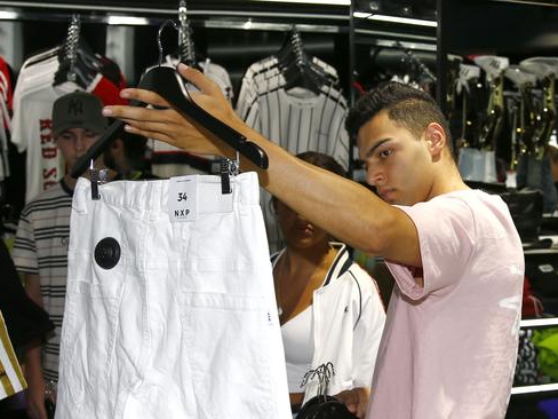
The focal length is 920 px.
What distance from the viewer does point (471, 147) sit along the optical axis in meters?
3.72

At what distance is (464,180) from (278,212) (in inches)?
32.3

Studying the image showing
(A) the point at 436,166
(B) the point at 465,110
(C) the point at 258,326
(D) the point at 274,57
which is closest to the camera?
(C) the point at 258,326

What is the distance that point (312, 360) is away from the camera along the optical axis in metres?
3.05

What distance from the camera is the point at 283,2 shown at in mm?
5020

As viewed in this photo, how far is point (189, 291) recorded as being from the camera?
5.49 ft

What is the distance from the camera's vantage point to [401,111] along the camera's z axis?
2.05 meters

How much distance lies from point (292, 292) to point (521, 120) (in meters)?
1.36

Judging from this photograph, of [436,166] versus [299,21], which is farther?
[299,21]

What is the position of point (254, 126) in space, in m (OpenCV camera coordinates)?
(-0.13, -0.42, 4.66)

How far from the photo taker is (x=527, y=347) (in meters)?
3.96

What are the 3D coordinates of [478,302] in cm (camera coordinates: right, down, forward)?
(42, 19, 191)

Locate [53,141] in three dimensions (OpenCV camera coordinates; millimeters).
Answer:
(-1087, -327, 4423)

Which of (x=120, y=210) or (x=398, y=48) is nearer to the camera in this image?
(x=120, y=210)

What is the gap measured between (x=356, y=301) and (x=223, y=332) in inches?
58.8

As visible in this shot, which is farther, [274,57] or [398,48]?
[274,57]

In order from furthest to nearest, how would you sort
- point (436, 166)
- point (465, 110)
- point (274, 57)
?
1. point (274, 57)
2. point (465, 110)
3. point (436, 166)

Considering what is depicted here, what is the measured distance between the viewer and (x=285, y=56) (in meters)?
4.86

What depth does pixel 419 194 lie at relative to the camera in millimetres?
2009

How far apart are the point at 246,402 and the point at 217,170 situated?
3.00 meters

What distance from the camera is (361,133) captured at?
2085 mm

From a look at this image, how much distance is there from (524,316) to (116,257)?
2.60m

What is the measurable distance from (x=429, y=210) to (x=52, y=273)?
2.41 meters
